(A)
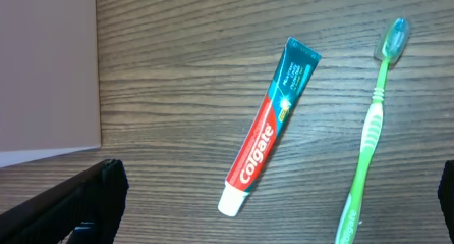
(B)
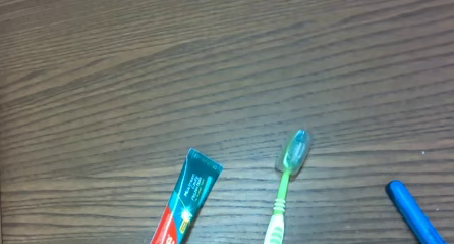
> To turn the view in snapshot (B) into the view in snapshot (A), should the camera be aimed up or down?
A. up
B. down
B
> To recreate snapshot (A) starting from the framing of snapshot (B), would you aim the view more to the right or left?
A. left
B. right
A
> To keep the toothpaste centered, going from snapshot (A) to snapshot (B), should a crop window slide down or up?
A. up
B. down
B
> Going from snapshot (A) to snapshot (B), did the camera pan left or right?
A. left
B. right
B
